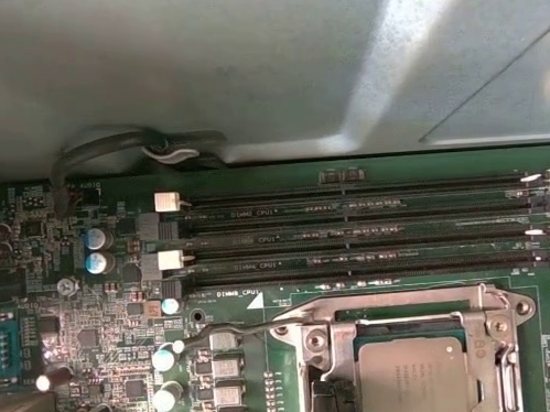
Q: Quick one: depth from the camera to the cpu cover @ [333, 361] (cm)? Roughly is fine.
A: 16 cm
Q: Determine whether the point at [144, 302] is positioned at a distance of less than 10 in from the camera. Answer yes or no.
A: yes
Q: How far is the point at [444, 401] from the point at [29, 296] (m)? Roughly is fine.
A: 0.16 m
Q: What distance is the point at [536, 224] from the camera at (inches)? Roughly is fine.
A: 6 in
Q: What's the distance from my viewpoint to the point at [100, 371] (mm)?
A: 170 mm
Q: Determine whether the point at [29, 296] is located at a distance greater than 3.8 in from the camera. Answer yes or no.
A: yes
